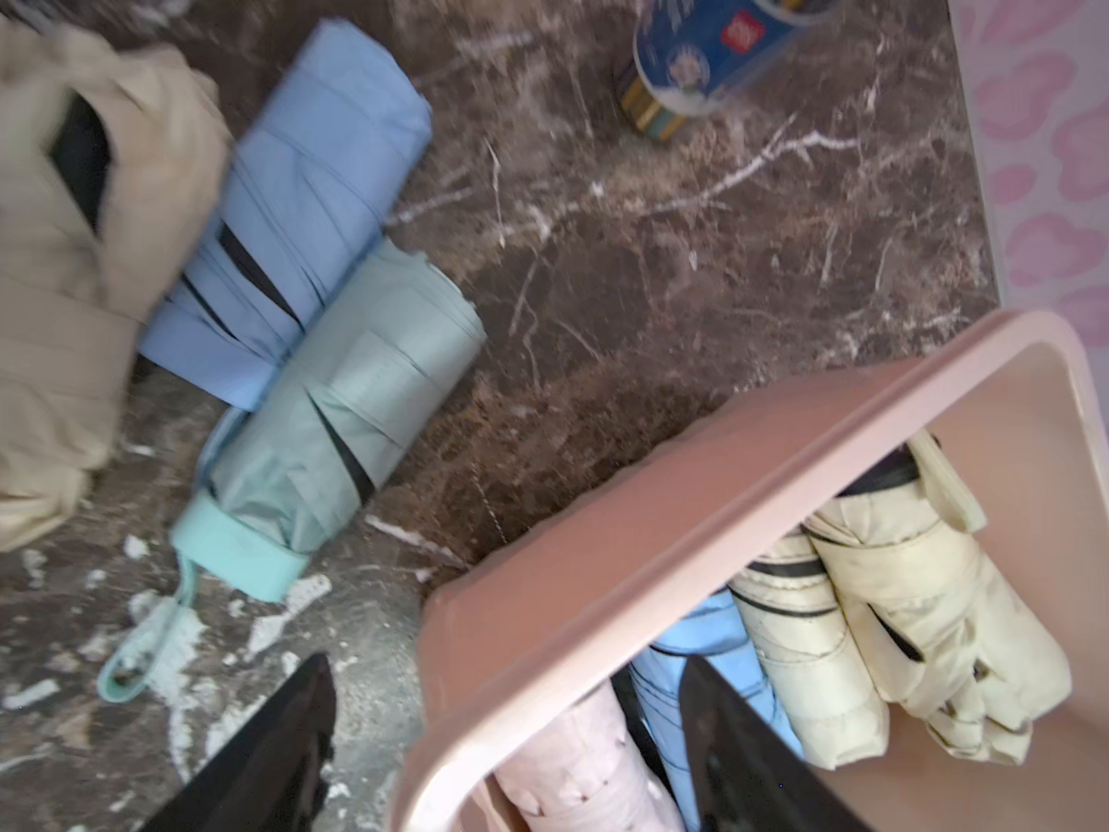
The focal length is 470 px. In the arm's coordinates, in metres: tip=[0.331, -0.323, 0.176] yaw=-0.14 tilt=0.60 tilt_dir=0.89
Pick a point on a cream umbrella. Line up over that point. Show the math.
Cream umbrella: pixel (33, 253)
Where the gripper would land: (402, 528)
Gap right in the picture: about -0.127 m
Gap up in the picture: about 0.102 m
Picture right, in the arm's axes = (cos(yaw), sin(yaw)) = (cos(-0.14), sin(-0.14)) = (0.990, -0.140)
Picture up, in the arm's axes = (-sin(yaw), cos(yaw)) = (0.140, 0.990)
Move = gap right * picture right + gap up * picture up = -0.127 * (0.990, -0.140) + 0.102 * (0.140, 0.990) = (-0.111, 0.119) m
Target = tip + move = (0.331, -0.323) + (-0.111, 0.119) = (0.220, -0.204) m
Length of the move = sqrt((-0.111)^2 + 0.119^2) = 0.163 m
Lined up to begin with (within 0.02 m)? 0.163 >= 0.02, so no
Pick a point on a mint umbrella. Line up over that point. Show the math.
Mint umbrella: pixel (345, 409)
Where the gripper would land: (402, 528)
Gap right in the picture: about -0.029 m
Gap up in the picture: about 0.056 m
Picture right, in the arm's axes = (cos(yaw), sin(yaw)) = (cos(-0.14), sin(-0.14)) = (0.990, -0.140)
Picture up, in the arm's axes = (-sin(yaw), cos(yaw)) = (0.140, 0.990)
Move = gap right * picture right + gap up * picture up = -0.029 * (0.990, -0.140) + 0.056 * (0.140, 0.990) = (-0.021, 0.060) m
Target = tip + move = (0.331, -0.323) + (-0.021, 0.060) = (0.310, -0.263) m
Length of the move = sqrt((-0.021)^2 + 0.060^2) = 0.064 m
Lined up to begin with (within 0.02 m)? 0.064 >= 0.02, so no
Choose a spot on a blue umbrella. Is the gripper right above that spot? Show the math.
Blue umbrella: pixel (308, 187)
Where the gripper would land: (402, 528)
Gap right in the picture: about -0.045 m
Gap up in the picture: about 0.144 m
Picture right, in the arm's axes = (cos(yaw), sin(yaw)) = (cos(-0.14), sin(-0.14)) = (0.990, -0.140)
Picture up, in the arm's axes = (-sin(yaw), cos(yaw)) = (0.140, 0.990)
Move = gap right * picture right + gap up * picture up = -0.045 * (0.990, -0.140) + 0.144 * (0.140, 0.990) = (-0.024, 0.149) m
Target = tip + move = (0.331, -0.323) + (-0.024, 0.149) = (0.307, -0.174) m
Length of the move = sqrt((-0.024)^2 + 0.149^2) = 0.151 m
Lined up (within 0.02 m)? 0.151 >= 0.02, so no
